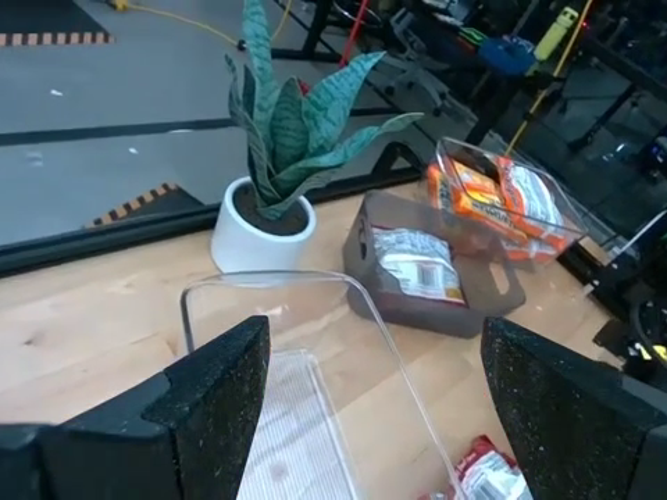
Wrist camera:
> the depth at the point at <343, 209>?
63.5 centimeters
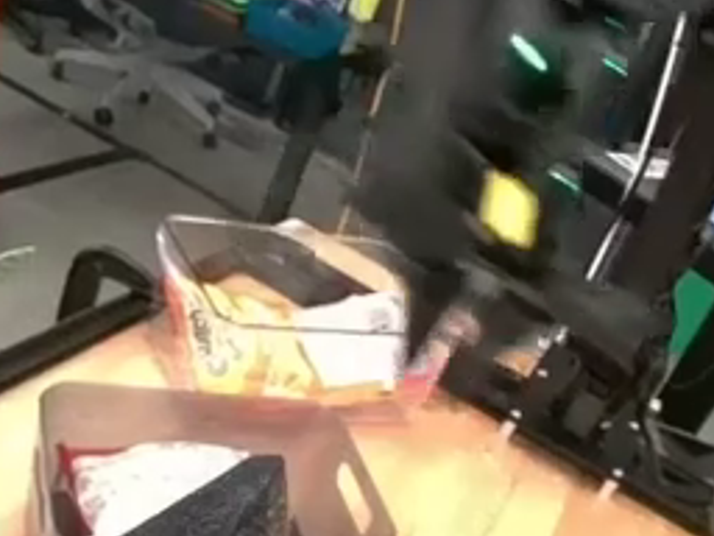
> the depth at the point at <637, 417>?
85.3 centimeters
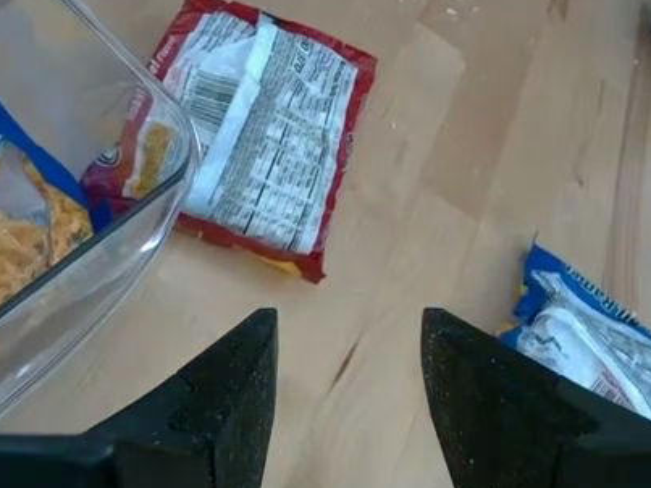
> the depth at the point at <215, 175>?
23.4 centimeters
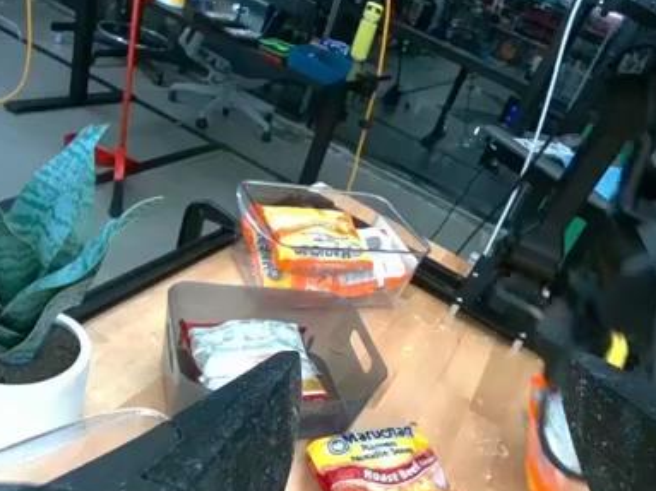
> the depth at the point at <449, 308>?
83.2 centimeters
